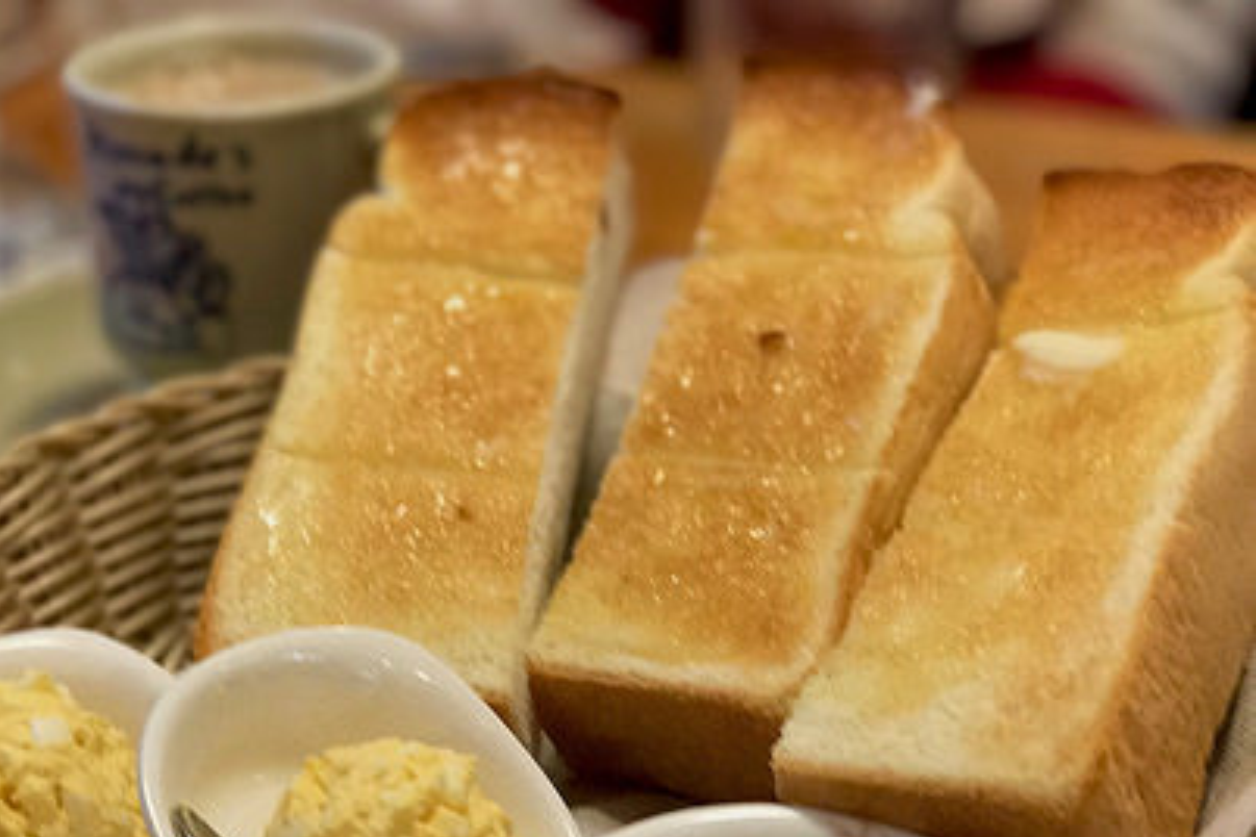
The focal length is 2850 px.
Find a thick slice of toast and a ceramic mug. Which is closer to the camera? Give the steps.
Thick slice of toast: at (760, 470), depth ≈ 52.6 cm
Ceramic mug: at (220, 173), depth ≈ 63.9 cm
Compare the depths: 52.6 < 63.9
Closer to the camera: thick slice of toast
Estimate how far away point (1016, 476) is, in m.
0.507
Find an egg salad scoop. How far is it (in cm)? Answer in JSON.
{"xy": [26, 801], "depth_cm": 46.2}
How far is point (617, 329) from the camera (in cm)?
60.3
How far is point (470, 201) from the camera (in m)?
0.602
